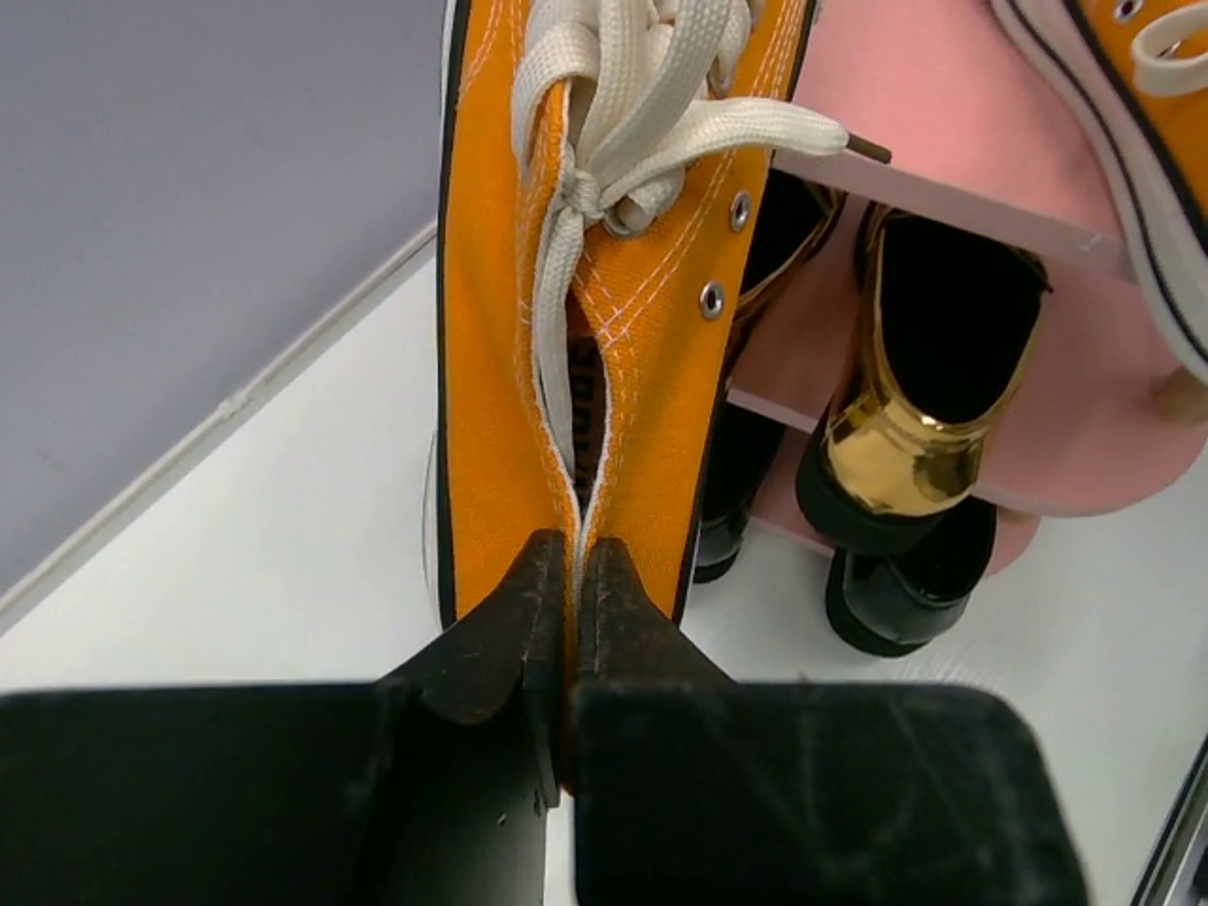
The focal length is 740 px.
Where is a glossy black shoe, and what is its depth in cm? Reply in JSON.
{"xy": [895, 603], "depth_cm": 42.8}
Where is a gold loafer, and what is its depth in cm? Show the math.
Pixel: (950, 297)
Endpoints: (844, 372), (1001, 413)
Size in pixels = √((1001 − 844)² + (413 − 372)²) = 162 px
Physical size ≈ 6.5 cm
Distance from the camera = focal length × physical size ÷ size in pixels = 740 × 6.5 ÷ 162 = 29.7 cm
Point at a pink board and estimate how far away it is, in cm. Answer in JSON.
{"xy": [920, 76], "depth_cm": 24.8}
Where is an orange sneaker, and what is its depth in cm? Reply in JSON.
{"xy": [1129, 121], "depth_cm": 20.6}
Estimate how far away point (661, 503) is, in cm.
15.3
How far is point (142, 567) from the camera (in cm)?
54.3
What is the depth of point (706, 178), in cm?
13.7
